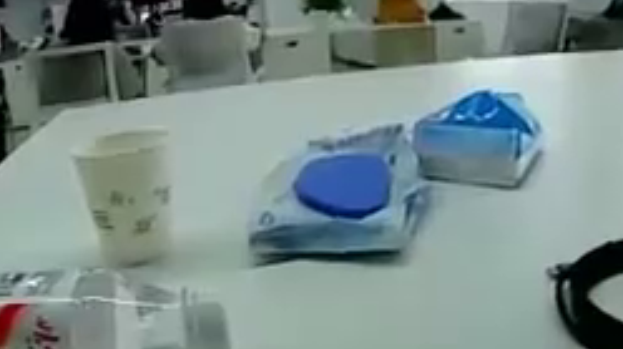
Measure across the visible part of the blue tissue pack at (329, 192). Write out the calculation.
True size ≈ 13.2 cm
Opposite edges: (259, 197), (425, 187)
Size in the image = √((425 − 259)² + (197 − 187)²) = 166 px
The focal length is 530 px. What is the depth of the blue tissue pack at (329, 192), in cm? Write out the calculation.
Distance = focal length × true size / size in the image = 530 × 13.2 / 166 = 42.1 cm
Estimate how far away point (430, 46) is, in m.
3.37
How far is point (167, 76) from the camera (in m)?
2.69
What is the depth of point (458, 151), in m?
0.46
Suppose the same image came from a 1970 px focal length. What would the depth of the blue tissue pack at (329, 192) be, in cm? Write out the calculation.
Distance = focal length × true size / size in the image = 1970 × 13.2 / 166 = 156.7 cm
